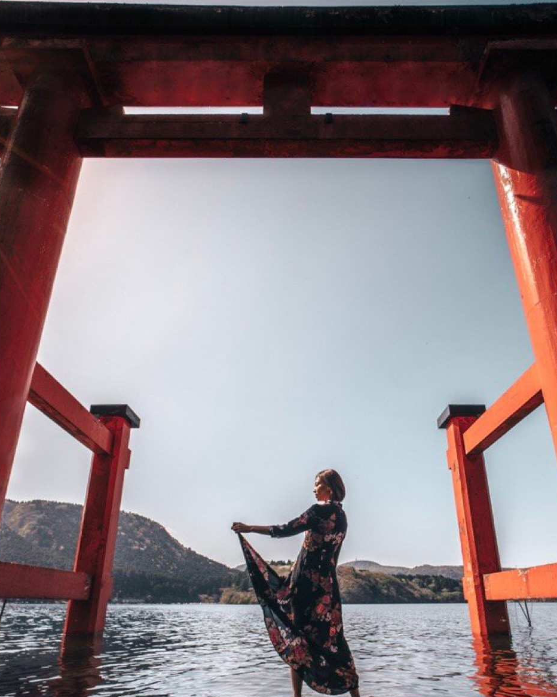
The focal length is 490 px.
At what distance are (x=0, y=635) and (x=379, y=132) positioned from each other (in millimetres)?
11658

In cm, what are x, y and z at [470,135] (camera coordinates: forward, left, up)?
(683, -257, 273)

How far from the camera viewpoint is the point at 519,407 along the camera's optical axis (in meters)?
6.16

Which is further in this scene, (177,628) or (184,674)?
(177,628)

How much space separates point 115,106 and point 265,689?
7.72 metres

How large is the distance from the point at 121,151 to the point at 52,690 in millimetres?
6388

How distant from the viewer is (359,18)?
6902 mm

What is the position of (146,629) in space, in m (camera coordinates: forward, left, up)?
(12.56, 3.66, -7.87)

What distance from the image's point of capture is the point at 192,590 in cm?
6552

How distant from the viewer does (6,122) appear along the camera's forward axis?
7.19 metres

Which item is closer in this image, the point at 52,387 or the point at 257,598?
the point at 257,598

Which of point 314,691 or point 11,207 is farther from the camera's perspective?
point 11,207

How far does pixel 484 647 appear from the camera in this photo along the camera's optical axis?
667 centimetres

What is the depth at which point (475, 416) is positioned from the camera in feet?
27.1

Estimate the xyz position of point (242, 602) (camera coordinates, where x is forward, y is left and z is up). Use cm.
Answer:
(5663, 436, -3195)

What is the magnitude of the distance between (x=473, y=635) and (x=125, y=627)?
9545 millimetres

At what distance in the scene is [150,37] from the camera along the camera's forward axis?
7089mm

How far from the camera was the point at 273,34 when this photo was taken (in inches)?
276

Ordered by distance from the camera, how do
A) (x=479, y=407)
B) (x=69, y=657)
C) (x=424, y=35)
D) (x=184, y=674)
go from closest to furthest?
(x=184, y=674)
(x=69, y=657)
(x=424, y=35)
(x=479, y=407)

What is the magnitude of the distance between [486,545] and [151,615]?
876 inches

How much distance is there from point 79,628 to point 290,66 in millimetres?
8883

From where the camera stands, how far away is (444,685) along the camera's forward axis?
13.3 ft

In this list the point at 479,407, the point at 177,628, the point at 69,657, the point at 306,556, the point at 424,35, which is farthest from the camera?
the point at 177,628
